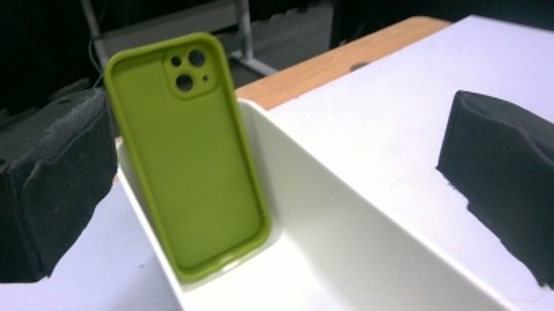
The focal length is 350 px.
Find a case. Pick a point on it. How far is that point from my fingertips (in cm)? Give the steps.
Where the fingertips would meet: at (284, 139), depth ≈ 11.2 cm
Case: at (188, 160), depth ≈ 23.1 cm
Ahead = object depth - fingertip depth = 23.1 - 11.2 = 11.9 cm
Right of the fingertips ≈ -5.2 cm
Down from the fingertips ≈ 2.1 cm
Total distance = sqrt(ahead^2 + right^2 + down^2) = sqrt(11.9^2 + (-5.2)^2 + 2.1^2) = 13.2 cm
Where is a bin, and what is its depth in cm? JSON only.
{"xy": [347, 233], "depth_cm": 18.6}
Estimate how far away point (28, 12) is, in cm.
163.9
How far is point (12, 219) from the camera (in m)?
0.061
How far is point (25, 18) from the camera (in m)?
1.643
